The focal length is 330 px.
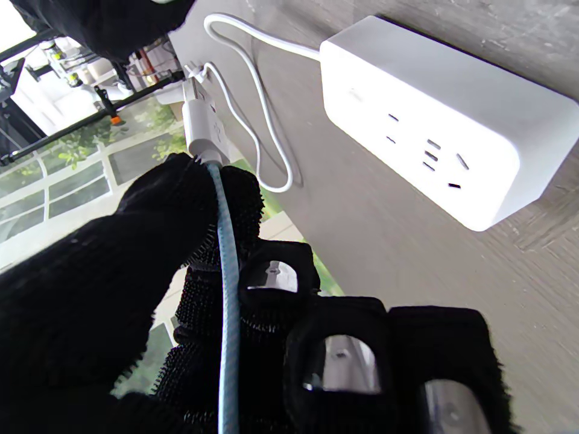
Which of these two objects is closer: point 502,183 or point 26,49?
point 502,183

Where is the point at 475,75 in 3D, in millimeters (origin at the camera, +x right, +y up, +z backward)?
(69, 53, -128)

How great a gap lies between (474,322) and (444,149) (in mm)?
78

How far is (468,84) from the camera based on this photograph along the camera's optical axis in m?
0.126

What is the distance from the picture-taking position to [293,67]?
0.961 ft

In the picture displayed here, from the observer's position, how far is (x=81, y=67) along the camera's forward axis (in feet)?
5.569

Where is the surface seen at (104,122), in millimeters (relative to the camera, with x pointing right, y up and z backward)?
(-509, 259, -889)

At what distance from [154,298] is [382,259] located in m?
0.278

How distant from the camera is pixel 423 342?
0.069m

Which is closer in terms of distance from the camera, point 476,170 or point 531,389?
point 476,170

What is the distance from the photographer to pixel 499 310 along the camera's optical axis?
0.199 m

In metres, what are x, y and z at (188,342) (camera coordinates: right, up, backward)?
(-0.029, -0.036, -0.092)

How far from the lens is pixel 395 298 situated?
33.7 cm

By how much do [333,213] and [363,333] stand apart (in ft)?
1.036

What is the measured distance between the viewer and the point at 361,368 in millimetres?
63

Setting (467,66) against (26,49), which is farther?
(26,49)

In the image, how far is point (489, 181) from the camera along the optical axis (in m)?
0.121

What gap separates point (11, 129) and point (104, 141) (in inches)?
94.98

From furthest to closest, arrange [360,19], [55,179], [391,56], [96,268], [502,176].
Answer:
[55,179] → [360,19] → [391,56] → [502,176] → [96,268]

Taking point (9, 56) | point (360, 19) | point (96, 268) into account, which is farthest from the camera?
point (9, 56)

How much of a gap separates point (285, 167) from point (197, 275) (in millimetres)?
377

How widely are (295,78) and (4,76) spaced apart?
1.449 metres

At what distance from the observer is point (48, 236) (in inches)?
26.95
